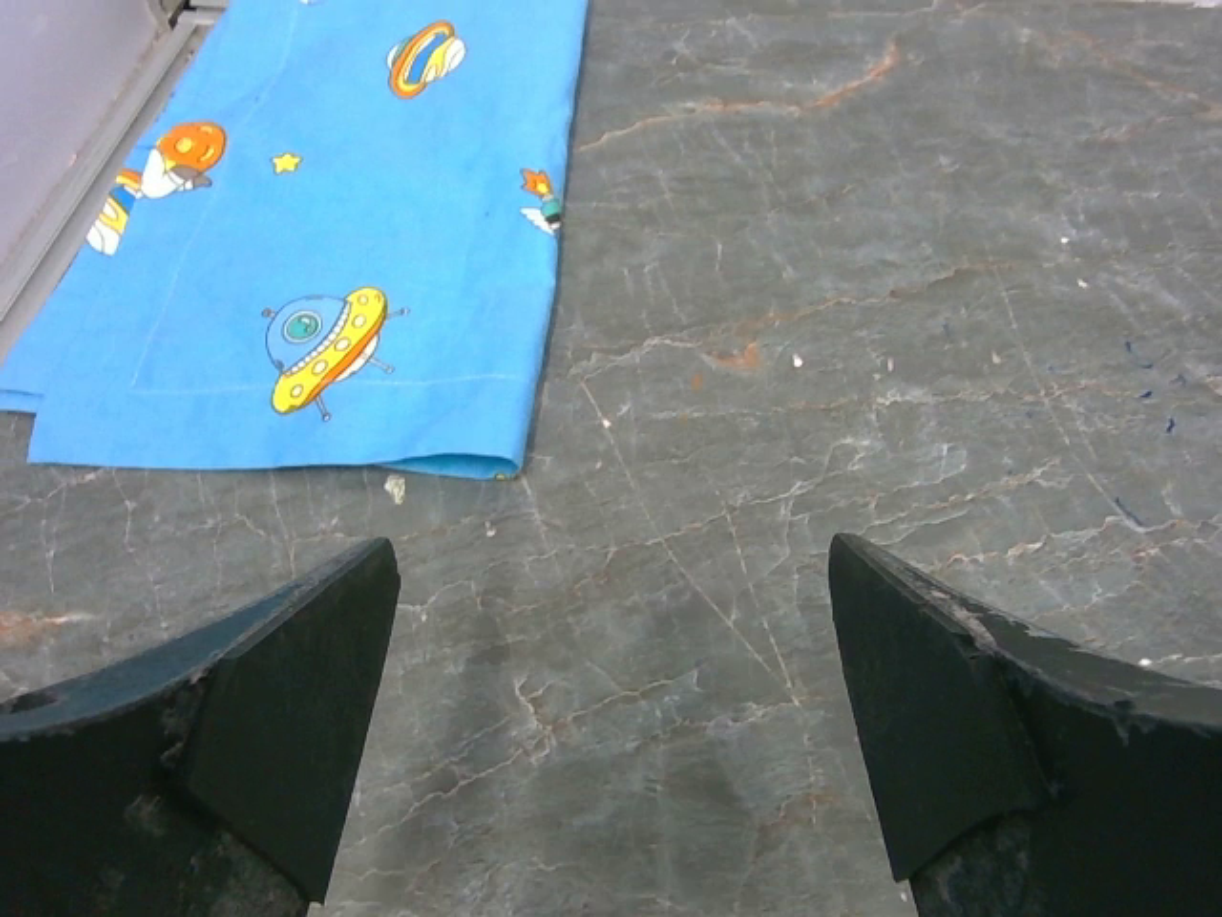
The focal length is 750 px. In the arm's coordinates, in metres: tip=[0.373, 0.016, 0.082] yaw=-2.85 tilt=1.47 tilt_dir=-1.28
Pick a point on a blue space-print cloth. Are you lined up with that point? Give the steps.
Blue space-print cloth: pixel (312, 277)
Going straight down, the gripper lands at: (614, 666)
Offset right in the picture ≈ -0.110 m
Offset up in the picture ≈ 0.138 m
Picture right, in the arm's axes = (cos(yaw), sin(yaw)) = (cos(-2.85), sin(-2.85)) = (-0.958, -0.287)
Picture up, in the arm's axes = (-sin(yaw), cos(yaw)) = (0.287, -0.958)
Move = offset right × picture right + offset up × picture up = -0.110 × (-0.958, -0.287) + 0.138 × (0.287, -0.958) = (0.145, -0.101) m
Goal = tip + move = (0.373, 0.016) + (0.145, -0.101) = (0.518, -0.085) m
Distance to move = √(0.145² + (-0.101)²) = 0.177 m
Lined up (within 0.02 m)? 0.177 ≥ 0.02, so no
